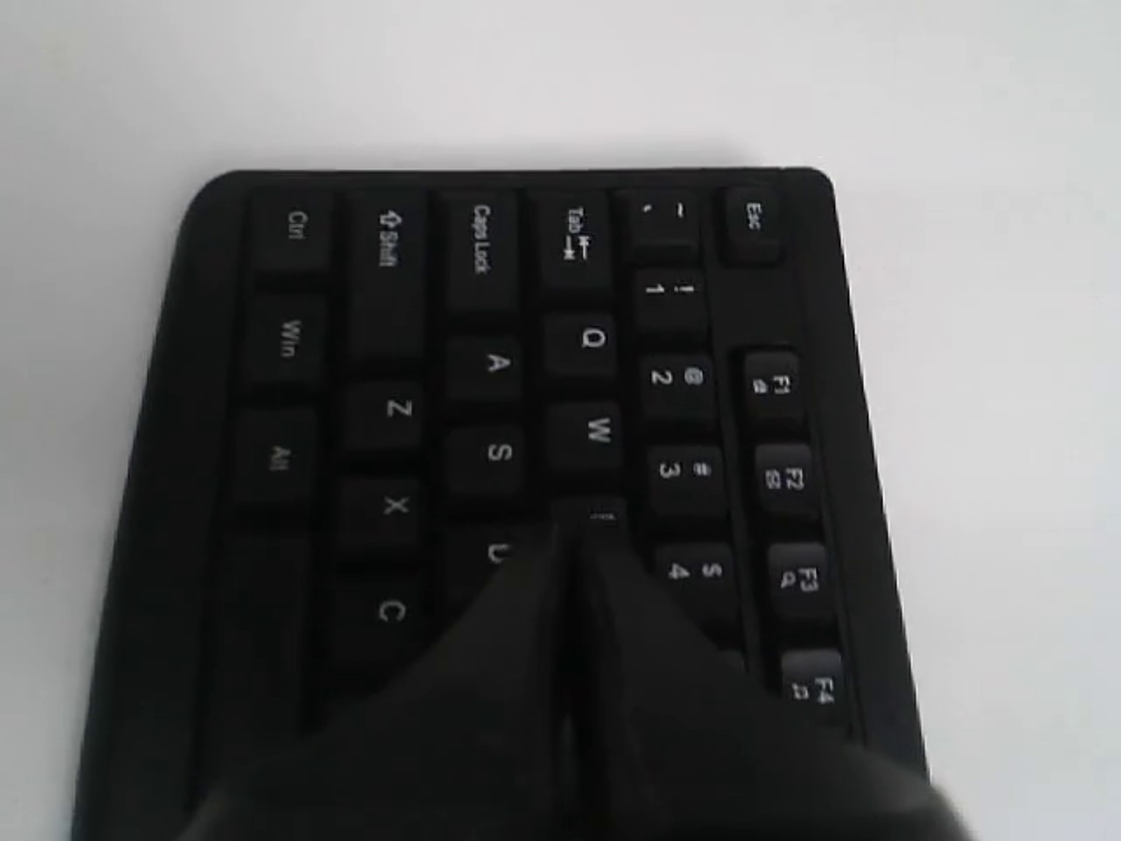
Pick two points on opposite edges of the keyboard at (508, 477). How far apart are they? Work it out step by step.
Physical size ≈ 14.3 cm
Endpoints: (123, 512), (871, 446)
Size in pixels = sqrt((871 - 123)^2 + (512 - 446)^2) = 751 px
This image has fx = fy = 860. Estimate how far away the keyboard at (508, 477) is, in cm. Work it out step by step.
Depth = focal length * physical size / size in pixels = 860 * 14.3 / 751 = 16.4 cm
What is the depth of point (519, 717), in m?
0.067
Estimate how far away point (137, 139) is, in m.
0.202
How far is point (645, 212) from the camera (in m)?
0.181
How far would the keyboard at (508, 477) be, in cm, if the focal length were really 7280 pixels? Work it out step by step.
Depth = focal length * physical size / size in pixels = 7280 * 14.3 / 751 = 138.6 cm
